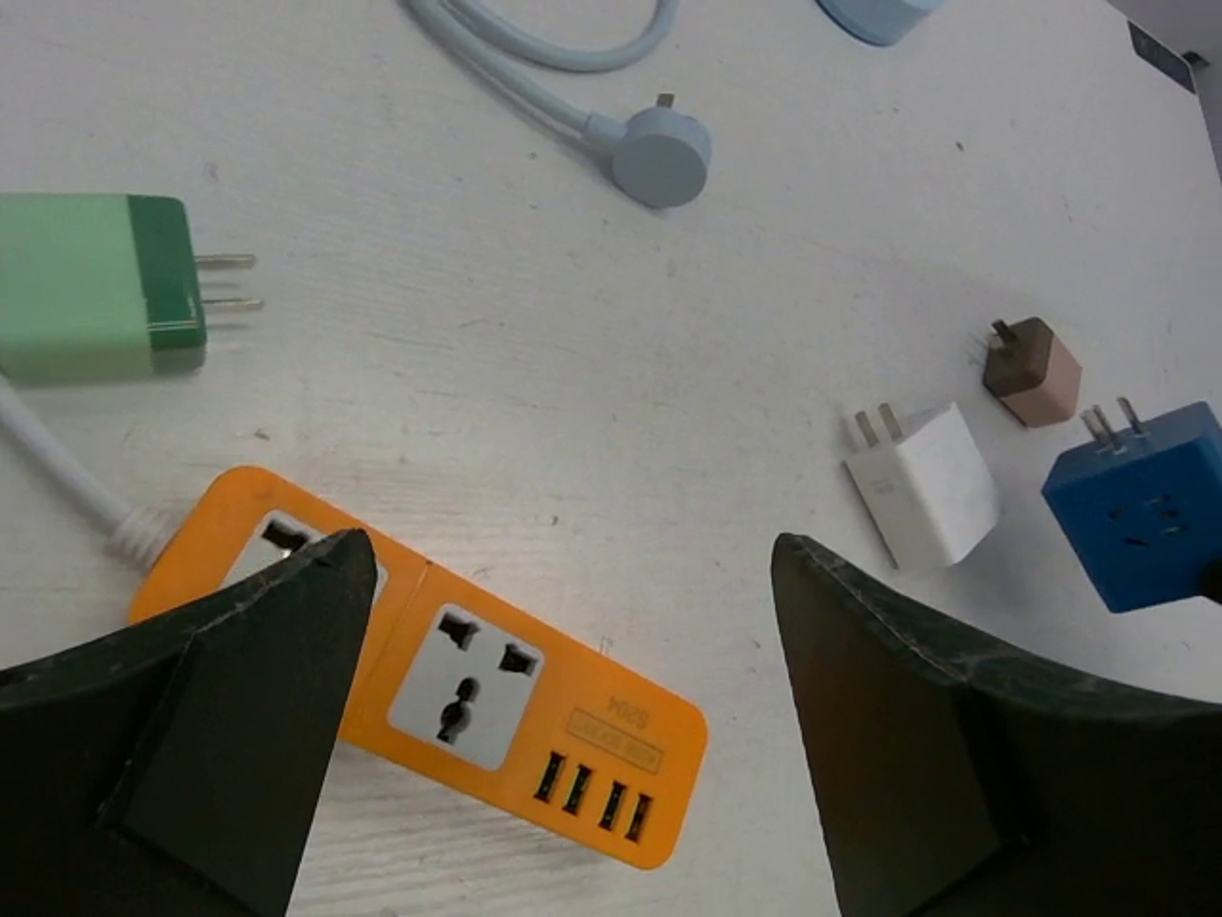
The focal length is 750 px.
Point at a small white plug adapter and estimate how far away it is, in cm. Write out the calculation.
Pixel: (923, 478)
Endpoints: (885, 404), (961, 556)
Size in pixels = sqrt((961 - 885)^2 + (556 - 404)^2) = 170 px
Physical size ≈ 7.1 cm
Depth = focal length * physical size / size in pixels = 750 * 7.1 / 170 = 31.3 cm
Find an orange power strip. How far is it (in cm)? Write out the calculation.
Pixel: (472, 692)
Endpoints: (385, 757), (478, 588)
Size in pixels = sqrt((478 - 385)^2 + (757 - 588)^2) = 193 px
Physical size ≈ 4.8 cm
Depth = focal length * physical size / size in pixels = 750 * 4.8 / 193 = 18.7 cm
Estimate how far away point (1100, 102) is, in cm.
56.1
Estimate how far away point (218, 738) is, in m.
0.09
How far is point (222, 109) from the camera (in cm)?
22.8
